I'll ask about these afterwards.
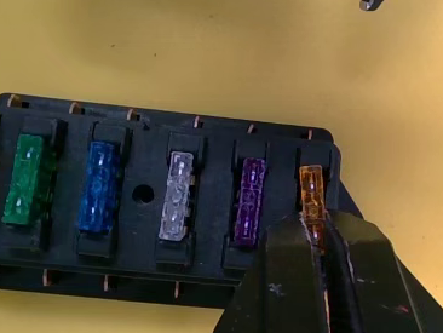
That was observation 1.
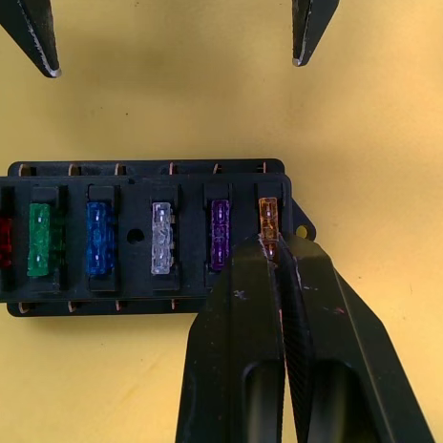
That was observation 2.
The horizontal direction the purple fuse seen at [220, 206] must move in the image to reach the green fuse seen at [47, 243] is left.
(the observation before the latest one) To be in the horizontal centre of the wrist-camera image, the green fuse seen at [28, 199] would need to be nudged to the right.
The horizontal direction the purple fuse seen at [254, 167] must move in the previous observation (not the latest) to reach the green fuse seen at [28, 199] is left.
